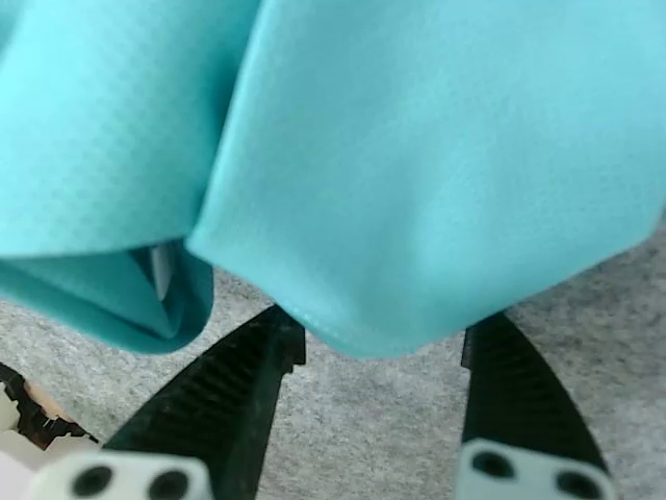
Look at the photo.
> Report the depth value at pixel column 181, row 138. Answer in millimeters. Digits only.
63
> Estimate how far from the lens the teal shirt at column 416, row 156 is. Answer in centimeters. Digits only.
7.6
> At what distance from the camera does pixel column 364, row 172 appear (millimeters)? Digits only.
77
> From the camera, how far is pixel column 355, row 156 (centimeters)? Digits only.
7.5
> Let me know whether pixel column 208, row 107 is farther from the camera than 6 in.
No
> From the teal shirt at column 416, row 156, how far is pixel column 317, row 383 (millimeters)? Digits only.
107
